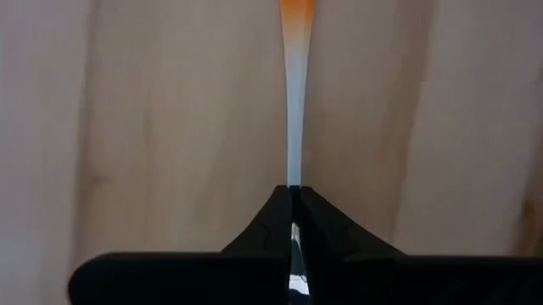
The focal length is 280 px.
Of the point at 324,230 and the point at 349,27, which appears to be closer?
the point at 324,230

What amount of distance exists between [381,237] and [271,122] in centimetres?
6.6

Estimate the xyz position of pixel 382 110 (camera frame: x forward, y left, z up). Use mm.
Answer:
(110, -44, 18)

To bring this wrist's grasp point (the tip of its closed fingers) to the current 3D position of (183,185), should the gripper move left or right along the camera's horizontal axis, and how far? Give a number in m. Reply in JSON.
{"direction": "left", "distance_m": 0.049}

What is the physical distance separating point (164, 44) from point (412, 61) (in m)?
0.102

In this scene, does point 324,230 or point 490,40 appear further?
point 490,40

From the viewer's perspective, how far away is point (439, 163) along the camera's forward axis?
109 millimetres

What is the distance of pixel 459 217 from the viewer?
0.110m

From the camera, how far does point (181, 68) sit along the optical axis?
0.115 meters

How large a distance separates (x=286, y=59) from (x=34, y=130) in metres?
0.116

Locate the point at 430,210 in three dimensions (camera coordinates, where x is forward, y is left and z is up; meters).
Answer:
(0.110, -0.064, -0.023)

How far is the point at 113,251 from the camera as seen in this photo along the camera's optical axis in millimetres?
122

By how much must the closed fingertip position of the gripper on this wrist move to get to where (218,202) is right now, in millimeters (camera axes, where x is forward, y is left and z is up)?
(8, 33, -1)

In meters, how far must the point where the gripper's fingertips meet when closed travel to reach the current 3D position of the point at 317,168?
0.016

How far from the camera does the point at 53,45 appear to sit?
11.9 cm

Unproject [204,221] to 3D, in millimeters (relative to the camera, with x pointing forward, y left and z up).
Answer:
(118, 29, -29)

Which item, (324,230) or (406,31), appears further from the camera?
(406,31)

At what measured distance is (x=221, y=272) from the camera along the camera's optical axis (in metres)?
0.034

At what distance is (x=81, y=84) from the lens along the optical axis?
0.119 meters

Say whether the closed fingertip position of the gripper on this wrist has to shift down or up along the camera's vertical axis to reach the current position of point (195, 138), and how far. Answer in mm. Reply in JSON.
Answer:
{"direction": "up", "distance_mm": 26}

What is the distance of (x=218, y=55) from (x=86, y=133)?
0.223 ft

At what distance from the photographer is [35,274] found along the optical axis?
0.126 meters

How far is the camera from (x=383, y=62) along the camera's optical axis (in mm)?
109

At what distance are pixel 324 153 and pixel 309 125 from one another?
13 millimetres

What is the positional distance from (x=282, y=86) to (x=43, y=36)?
10.7 cm
